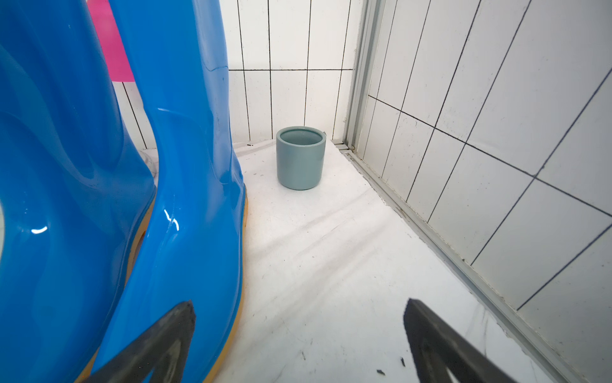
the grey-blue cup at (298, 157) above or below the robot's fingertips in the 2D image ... above
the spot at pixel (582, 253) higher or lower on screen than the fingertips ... higher
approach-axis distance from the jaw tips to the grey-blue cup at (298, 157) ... 23 cm
